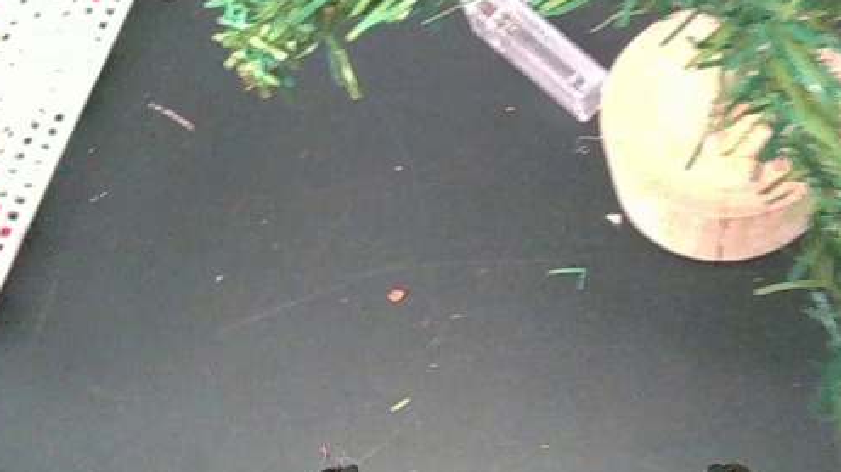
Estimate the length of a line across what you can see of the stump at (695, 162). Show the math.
Actual size ≈ 9.8 cm
Edges: (631, 42), (746, 258)
Size in the image = √((746 - 631)² + (258 - 42)²) = 245 px
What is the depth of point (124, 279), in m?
0.371
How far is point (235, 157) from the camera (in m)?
0.373
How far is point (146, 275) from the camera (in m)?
0.368
